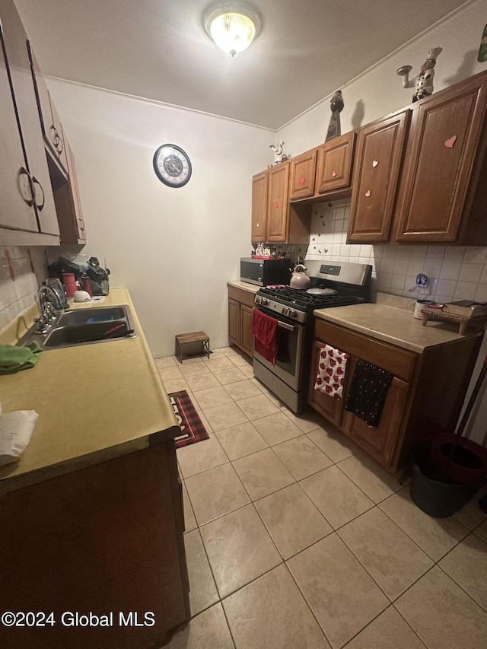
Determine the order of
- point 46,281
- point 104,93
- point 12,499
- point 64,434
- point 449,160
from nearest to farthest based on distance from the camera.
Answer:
point 12,499, point 64,434, point 449,160, point 46,281, point 104,93

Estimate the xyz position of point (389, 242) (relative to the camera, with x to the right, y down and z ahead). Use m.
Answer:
(0.98, -0.55, 1.68)

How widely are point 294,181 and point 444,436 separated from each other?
7.65ft

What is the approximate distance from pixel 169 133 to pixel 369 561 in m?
3.57

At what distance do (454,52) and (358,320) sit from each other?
1690mm

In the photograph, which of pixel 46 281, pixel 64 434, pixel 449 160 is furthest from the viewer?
pixel 46 281

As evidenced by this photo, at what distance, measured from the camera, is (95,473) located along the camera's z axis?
0.62 m

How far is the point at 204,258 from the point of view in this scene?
9.93 feet

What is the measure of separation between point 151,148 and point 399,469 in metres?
3.34

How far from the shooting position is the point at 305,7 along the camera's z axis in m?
1.44

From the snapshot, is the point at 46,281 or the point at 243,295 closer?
the point at 46,281

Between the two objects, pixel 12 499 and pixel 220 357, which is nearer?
pixel 12 499

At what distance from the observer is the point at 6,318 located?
123cm

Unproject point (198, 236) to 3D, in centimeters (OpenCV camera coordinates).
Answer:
(-52, -103, 293)

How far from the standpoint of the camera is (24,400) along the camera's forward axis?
80 cm

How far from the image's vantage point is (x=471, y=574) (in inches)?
43.8

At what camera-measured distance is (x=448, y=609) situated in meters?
1.01

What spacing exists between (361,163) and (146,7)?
1570mm

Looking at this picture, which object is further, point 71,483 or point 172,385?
point 172,385

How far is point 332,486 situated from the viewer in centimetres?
151

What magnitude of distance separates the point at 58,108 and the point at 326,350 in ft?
9.77

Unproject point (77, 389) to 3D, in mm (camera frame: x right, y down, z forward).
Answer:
(-568, 224, 863)

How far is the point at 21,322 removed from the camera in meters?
1.34
